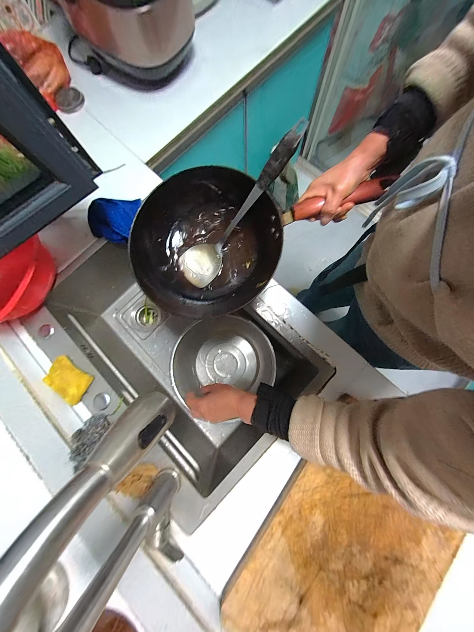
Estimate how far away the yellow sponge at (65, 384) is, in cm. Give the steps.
Opposite edges: (50, 366), (85, 393)
True size ≈ 10.1 cm
Size in pixels = √((85 − 50)² + (393 − 366)²) = 44 px
Focal length ≈ 200 px
Depth = focal length × true size / size in pixels = 200 × 10.1 / 44 = 45.9 cm
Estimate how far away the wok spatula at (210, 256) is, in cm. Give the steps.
Opposite edges: (307, 122), (180, 270)
True size ≈ 38.9 cm
Size in pixels = √((307 − 180)² + (270 − 122)²) = 195 px
Depth = focal length × true size / size in pixels = 200 × 38.9 / 195 = 39.9 cm
